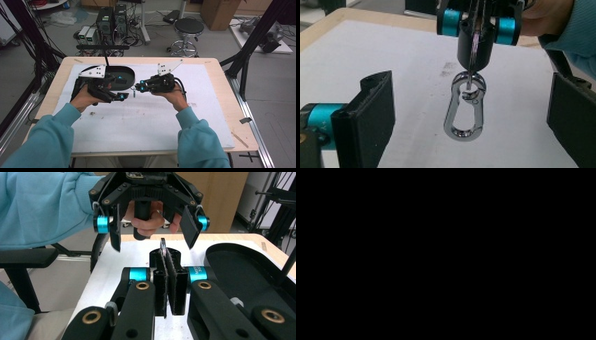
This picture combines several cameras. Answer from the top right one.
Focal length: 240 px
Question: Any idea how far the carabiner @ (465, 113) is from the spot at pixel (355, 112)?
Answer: 12.2 inches

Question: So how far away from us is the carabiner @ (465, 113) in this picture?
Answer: 14.6 inches

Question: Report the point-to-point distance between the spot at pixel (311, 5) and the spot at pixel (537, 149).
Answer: 89.3 inches

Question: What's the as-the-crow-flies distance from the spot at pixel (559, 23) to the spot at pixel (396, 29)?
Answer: 16.3 inches

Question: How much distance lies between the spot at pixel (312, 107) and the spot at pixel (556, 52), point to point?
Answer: 10.9 inches

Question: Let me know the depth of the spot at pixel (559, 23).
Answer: 9.7 inches

